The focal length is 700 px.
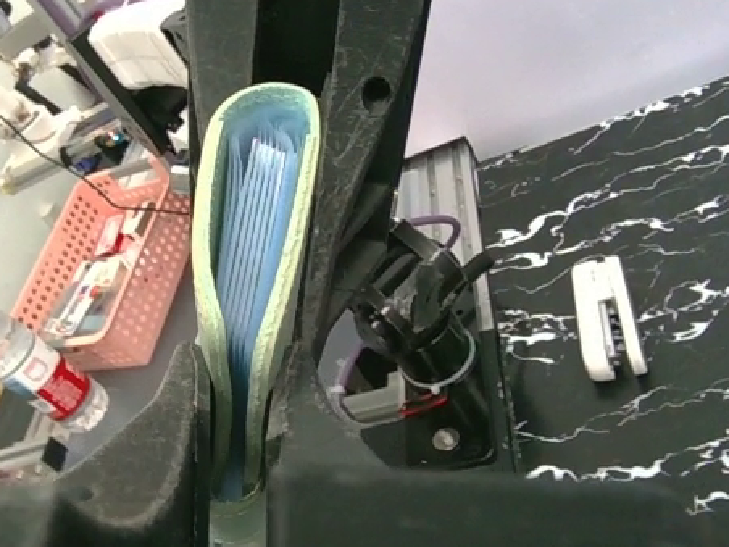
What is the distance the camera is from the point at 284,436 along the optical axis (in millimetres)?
92

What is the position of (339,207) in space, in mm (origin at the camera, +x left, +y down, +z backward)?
(7, -17, -182)

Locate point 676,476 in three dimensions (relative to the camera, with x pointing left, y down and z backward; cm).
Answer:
(-19.7, 13.0, -46.6)

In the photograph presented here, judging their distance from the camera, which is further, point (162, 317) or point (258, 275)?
point (162, 317)

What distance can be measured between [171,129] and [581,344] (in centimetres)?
36.9

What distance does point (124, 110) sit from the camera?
560 mm

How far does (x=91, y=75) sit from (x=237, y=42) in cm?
41.7

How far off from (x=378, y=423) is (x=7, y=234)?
2.454 meters

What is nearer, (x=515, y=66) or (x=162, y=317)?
(x=515, y=66)

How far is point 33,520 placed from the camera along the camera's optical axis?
0.031 meters

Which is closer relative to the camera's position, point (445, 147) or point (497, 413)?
point (497, 413)

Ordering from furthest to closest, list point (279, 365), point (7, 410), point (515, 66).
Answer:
1. point (7, 410)
2. point (515, 66)
3. point (279, 365)

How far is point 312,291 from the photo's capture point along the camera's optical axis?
0.561ft

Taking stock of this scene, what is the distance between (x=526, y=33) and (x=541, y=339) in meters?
0.324

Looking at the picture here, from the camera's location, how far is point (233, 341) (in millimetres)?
128

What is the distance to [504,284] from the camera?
25.36 inches

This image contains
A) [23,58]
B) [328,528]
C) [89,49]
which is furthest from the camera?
[23,58]

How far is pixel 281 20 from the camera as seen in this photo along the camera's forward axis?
20.0 centimetres

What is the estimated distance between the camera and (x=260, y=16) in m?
0.190

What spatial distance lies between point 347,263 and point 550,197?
1.769 ft

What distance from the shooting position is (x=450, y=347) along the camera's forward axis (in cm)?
55.6

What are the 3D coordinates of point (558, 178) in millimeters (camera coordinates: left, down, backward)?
(-186, -92, -706)

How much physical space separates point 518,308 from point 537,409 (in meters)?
0.104
